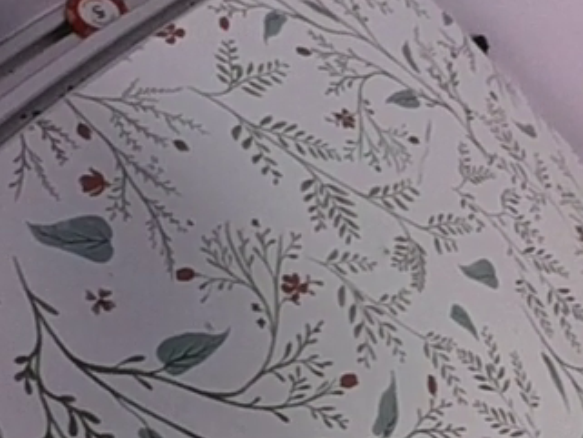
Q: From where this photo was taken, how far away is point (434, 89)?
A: 16.0 in.
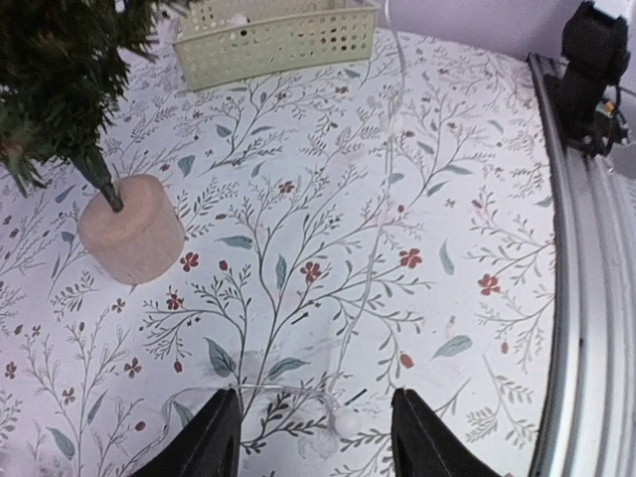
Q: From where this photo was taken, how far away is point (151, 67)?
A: 20.1 in.
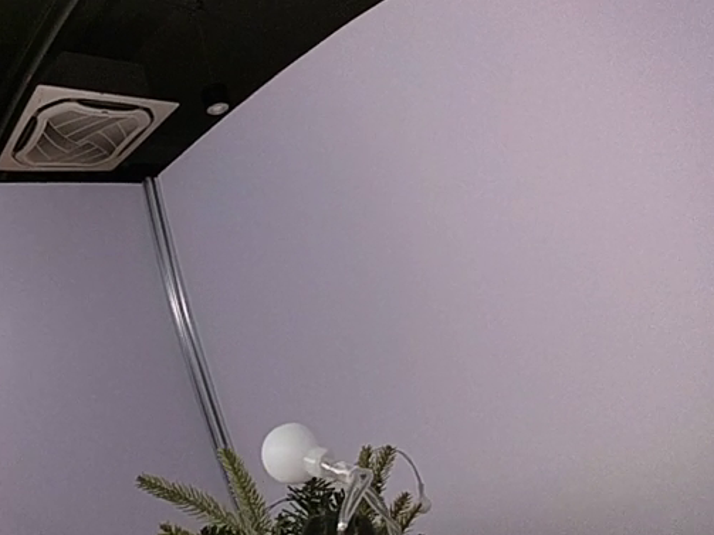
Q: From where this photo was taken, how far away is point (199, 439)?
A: 36.3 in.
